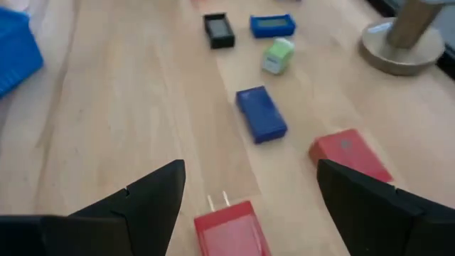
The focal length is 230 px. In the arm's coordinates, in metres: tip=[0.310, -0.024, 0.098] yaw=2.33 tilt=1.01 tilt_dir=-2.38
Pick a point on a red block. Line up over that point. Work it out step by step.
Red block: pixel (228, 227)
Spot straight below the gripper: (242, 213)
Error right in the image ≈ -0.011 m
Error up in the image ≈ -0.010 m
Image right, in the arm's axes = (cos(yaw), sin(yaw)) = (cos(2.33), sin(2.33)) = (-0.688, 0.725)
Image up, in the arm's axes = (-sin(yaw), cos(yaw)) = (-0.725, -0.688)
Move = error right * image right + error up * image up = -0.011 * (-0.688, 0.725) + (-0.010) * (-0.725, -0.688) = (0.015, -0.001) m
Target = tip + move = (0.310, -0.024) + (0.015, -0.001) = (0.325, -0.025) m
Length of the move = sqrt(0.015^2 + (-0.001)^2) = 0.015 m
Lined up already (within 0.02 m)? 0.015 < 0.02, so yes
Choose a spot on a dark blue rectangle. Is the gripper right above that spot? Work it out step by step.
Dark blue rectangle: pixel (267, 126)
Spot straight below the gripper: (242, 213)
Error right in the image ≈ 0.027 m
Error up in the image ≈ 0.085 m
Image right, in the arm's axes = (cos(yaw), sin(yaw)) = (cos(2.33), sin(2.33)) = (-0.688, 0.725)
Image up, in the arm's axes = (-sin(yaw), cos(yaw)) = (-0.725, -0.688)
Move = error right * image right + error up * image up = 0.027 * (-0.688, 0.725) + 0.085 * (-0.725, -0.688) = (-0.080, -0.039) m
Target = tip + move = (0.310, -0.024) + (-0.080, -0.039) = (0.230, -0.063) m
Length of the move = sqrt((-0.080)^2 + (-0.039)^2) = 0.089 m
Lined up (within 0.02 m)? 0.089 >= 0.02, so no
